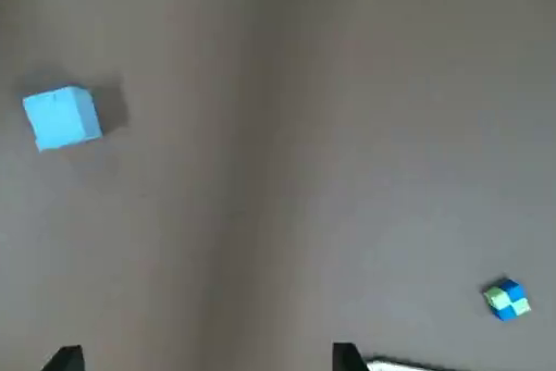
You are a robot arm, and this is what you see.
Input: Using the camera on my hand, how far up or down is the blue block seen at (63, 118) from where I point (mm)?
Output: 109 millimeters up
Input: Tool tip moves 200 millimeters along its heading. Still short of the blue block seen at (63, 118) afterwards?
Output: yep
Input: Q: lateral offset of the blue block seen at (63, 118) from the end effector's fingertips. Give it in mm.
Output: 190 millimeters left
